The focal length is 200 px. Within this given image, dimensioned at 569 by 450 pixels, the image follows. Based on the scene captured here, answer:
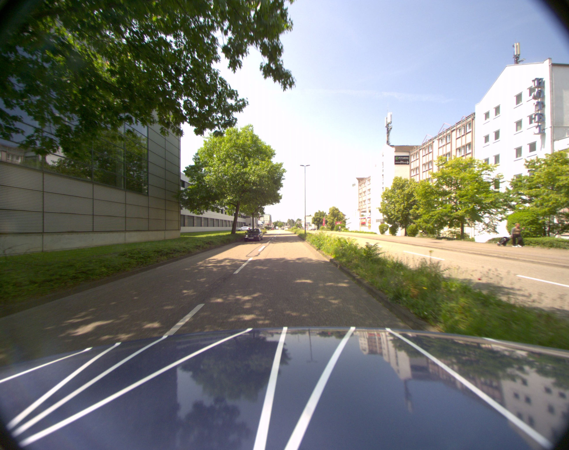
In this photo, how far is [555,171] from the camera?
11088 millimetres

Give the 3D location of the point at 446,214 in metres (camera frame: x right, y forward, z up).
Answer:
(15.06, 18.70, 1.22)

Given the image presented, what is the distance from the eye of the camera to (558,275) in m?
7.02

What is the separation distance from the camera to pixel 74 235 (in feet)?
40.5

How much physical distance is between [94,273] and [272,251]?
339 inches

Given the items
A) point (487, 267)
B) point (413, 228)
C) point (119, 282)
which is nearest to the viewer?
point (119, 282)

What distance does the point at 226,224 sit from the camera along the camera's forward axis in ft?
213

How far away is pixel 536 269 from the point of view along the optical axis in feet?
26.6

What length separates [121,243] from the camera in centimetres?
1589

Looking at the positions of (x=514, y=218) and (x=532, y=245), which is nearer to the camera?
(x=532, y=245)

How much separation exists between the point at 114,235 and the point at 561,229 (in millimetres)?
34382

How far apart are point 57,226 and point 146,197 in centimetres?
781

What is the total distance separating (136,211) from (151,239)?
328 centimetres

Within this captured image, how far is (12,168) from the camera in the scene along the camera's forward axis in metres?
9.51

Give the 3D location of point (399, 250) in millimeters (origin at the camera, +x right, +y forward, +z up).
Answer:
(7742, 13542, -1575)

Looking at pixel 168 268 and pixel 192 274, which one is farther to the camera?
pixel 168 268

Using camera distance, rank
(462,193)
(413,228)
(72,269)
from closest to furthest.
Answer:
1. (72,269)
2. (462,193)
3. (413,228)

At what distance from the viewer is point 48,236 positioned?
36.0 feet

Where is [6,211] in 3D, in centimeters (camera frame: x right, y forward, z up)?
(-1304, 935, 76)

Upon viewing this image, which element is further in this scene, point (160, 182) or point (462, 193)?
point (160, 182)

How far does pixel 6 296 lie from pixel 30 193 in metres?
10.2

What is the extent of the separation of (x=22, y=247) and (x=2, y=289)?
951 cm

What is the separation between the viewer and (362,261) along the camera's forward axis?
6988mm
